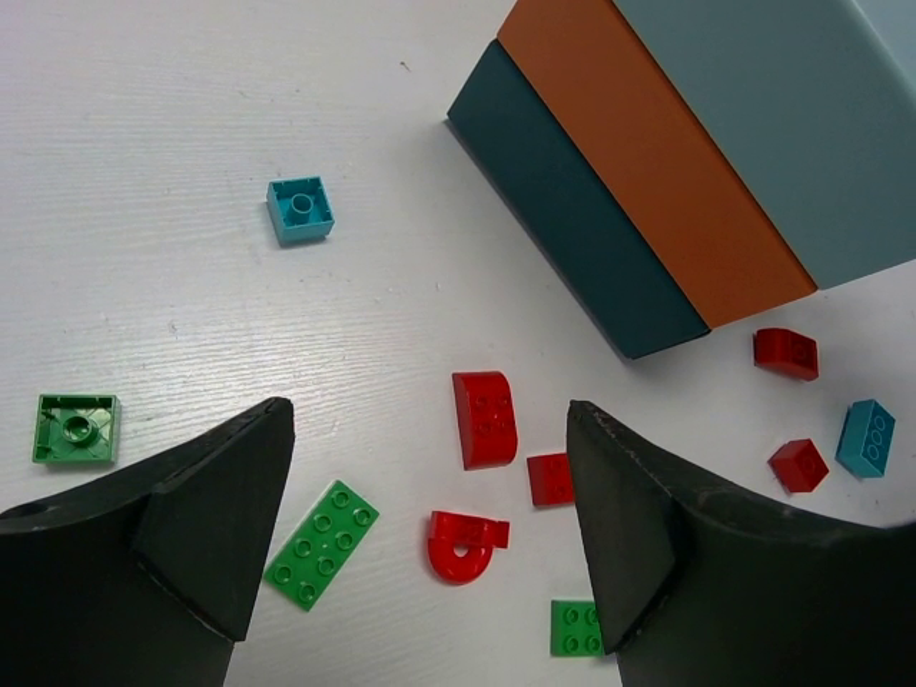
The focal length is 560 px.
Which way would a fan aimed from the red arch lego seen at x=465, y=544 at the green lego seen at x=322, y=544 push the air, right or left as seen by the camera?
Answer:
left
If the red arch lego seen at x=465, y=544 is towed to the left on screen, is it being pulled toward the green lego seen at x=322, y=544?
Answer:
yes
